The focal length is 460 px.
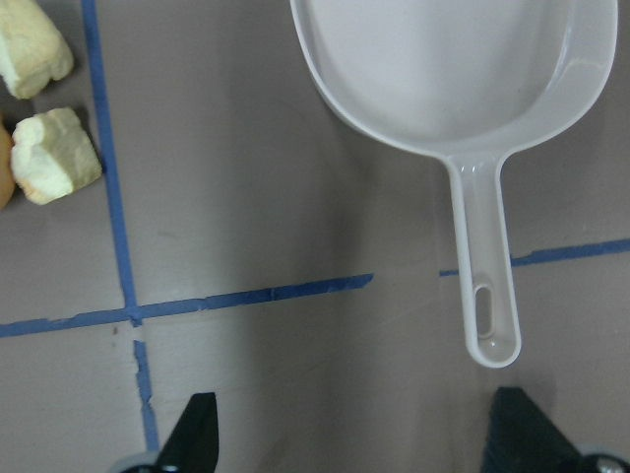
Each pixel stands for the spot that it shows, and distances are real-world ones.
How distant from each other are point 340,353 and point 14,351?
0.810 ft

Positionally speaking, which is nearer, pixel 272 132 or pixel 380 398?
pixel 272 132

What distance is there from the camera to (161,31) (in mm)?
330

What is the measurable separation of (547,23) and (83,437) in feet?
1.554

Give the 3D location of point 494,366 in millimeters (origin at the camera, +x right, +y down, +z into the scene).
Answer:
(103, 74, 266)

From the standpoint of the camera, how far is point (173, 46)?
0.331 meters

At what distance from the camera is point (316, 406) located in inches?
14.19

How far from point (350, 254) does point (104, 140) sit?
0.201 m

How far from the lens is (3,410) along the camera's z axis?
0.346 metres

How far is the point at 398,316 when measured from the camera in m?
0.358

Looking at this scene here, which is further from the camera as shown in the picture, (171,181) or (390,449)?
(390,449)

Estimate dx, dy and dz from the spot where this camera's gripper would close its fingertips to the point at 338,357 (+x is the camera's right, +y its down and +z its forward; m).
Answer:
(0.004, 0.036, 0.198)

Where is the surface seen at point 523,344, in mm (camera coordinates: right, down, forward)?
(165, 85, 366)

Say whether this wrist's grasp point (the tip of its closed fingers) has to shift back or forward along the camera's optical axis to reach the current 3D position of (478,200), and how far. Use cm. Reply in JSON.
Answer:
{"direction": "forward", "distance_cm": 12.6}

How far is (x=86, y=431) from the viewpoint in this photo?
0.351 metres

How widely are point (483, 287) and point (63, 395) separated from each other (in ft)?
1.041

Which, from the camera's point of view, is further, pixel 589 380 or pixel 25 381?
pixel 589 380

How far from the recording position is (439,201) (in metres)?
0.352

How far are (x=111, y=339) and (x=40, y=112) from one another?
0.175 metres

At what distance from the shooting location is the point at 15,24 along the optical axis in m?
0.290

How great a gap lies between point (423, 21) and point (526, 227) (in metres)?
0.175

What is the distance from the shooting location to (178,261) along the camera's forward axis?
345mm

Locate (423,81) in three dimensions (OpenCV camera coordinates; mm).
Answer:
(80, -117, 342)

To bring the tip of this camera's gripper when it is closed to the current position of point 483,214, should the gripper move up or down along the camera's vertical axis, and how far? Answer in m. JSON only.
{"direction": "up", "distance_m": 0.072}

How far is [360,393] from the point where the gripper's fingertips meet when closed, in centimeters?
21.3
